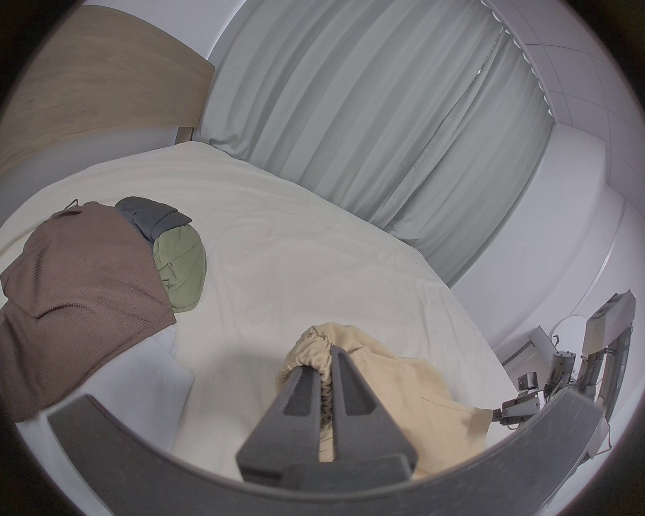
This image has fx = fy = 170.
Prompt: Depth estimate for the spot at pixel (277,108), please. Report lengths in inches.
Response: It's about 31.2 in away.

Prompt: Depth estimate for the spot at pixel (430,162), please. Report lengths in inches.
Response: It's about 39.7 in away.

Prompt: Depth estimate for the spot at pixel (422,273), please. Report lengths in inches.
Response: It's about 37.7 in away.

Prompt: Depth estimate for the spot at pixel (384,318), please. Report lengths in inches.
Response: It's about 16.3 in away.

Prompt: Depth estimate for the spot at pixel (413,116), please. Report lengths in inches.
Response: It's about 34.3 in away.

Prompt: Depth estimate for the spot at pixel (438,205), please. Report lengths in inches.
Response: It's about 48.2 in away.

